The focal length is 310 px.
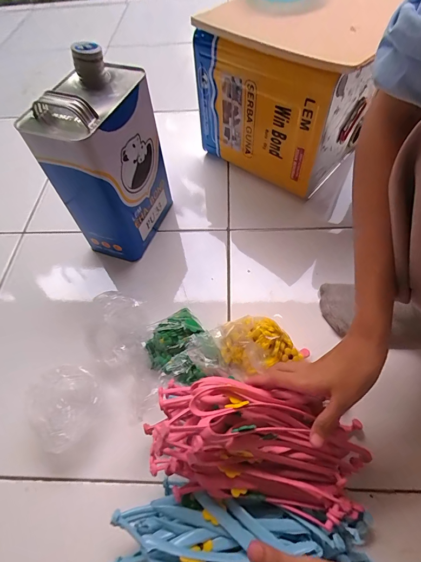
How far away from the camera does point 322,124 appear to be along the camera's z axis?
45.2cm

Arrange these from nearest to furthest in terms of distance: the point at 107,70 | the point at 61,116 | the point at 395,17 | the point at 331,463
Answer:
1. the point at 395,17
2. the point at 331,463
3. the point at 61,116
4. the point at 107,70

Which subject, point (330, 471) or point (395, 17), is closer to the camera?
point (395, 17)

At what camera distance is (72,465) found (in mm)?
383

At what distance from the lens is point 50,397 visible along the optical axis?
1.311 ft

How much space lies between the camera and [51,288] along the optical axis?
517mm

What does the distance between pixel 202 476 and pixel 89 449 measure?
17.1 cm

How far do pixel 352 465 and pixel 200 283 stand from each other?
0.558 metres

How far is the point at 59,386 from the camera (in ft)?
1.326

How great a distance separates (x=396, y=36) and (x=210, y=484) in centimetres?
41.8

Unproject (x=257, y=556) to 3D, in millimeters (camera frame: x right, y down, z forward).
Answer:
(37, 216, 241)

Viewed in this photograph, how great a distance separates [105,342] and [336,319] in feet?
1.098

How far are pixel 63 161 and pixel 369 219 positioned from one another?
13.76 inches

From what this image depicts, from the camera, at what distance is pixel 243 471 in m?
0.297

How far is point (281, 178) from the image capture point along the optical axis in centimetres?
56.8

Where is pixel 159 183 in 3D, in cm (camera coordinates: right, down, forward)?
(-8.7, -16.7, 52.7)

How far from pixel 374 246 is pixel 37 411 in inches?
17.41

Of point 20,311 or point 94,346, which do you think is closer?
point 94,346

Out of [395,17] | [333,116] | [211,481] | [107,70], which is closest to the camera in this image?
[395,17]

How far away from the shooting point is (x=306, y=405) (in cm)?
34.7

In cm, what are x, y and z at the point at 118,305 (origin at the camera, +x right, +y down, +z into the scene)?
(-12.7, 3.4, 42.3)

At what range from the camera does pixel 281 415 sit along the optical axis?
328 mm

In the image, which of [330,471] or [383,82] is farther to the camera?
[330,471]
